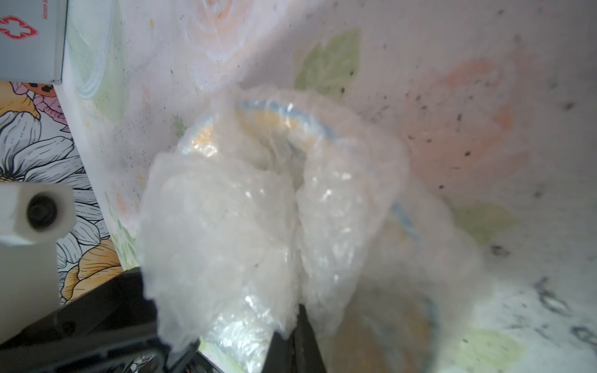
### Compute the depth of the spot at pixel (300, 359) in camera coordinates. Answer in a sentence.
I'd estimate 6.4 centimeters.

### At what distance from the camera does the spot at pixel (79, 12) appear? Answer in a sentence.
It's about 24.6 centimeters away.

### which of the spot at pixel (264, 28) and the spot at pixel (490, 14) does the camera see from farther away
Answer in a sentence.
I think the spot at pixel (264, 28).

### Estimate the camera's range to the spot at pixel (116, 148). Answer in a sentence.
That's 30.6 centimeters.

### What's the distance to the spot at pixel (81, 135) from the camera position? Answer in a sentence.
I'd estimate 40.4 centimeters.

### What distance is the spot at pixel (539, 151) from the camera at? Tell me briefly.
Looks like 6.9 centimeters.

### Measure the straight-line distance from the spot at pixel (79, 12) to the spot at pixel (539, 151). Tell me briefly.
About 42.0 centimeters.

